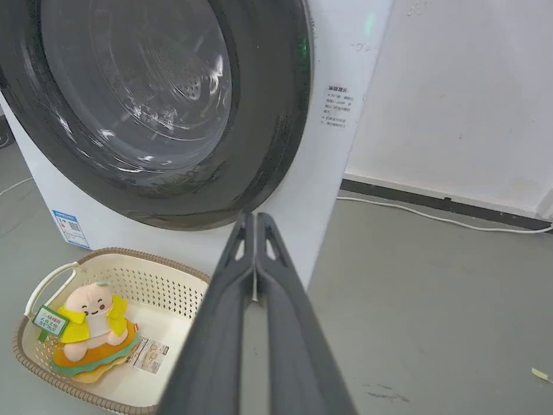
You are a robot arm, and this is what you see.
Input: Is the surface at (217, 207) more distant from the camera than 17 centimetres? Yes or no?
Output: yes
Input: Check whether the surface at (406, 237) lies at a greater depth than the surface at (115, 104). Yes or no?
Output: yes
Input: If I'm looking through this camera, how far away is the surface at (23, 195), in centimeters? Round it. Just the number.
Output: 86
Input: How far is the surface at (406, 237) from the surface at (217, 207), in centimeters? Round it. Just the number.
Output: 67
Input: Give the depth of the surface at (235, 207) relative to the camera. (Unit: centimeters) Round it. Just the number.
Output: 42
